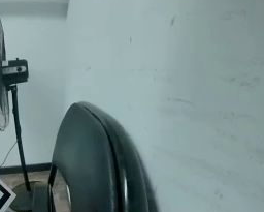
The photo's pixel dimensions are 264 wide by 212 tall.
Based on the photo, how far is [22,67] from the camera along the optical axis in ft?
3.000

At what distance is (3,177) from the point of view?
121.7cm

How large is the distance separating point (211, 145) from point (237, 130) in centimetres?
1.5

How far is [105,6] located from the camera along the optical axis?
0.244 metres

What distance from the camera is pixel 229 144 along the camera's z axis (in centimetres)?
6.2

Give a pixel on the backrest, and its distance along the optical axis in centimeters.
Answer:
(104, 187), 10.5 centimeters

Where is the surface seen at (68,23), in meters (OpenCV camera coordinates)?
(-0.440, -0.614, 1.077)

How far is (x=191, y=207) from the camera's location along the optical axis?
0.237 feet

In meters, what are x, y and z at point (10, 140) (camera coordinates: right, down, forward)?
(-1.200, 0.274, 1.278)

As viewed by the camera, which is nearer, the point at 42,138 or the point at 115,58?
the point at 115,58

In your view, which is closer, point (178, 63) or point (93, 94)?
point (178, 63)

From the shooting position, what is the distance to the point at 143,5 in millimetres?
137

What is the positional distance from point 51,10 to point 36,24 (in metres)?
0.181

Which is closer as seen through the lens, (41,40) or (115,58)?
(115,58)

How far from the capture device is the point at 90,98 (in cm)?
30.0

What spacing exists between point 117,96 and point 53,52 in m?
1.472

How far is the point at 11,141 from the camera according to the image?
1.283 meters

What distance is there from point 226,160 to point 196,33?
6.8 cm
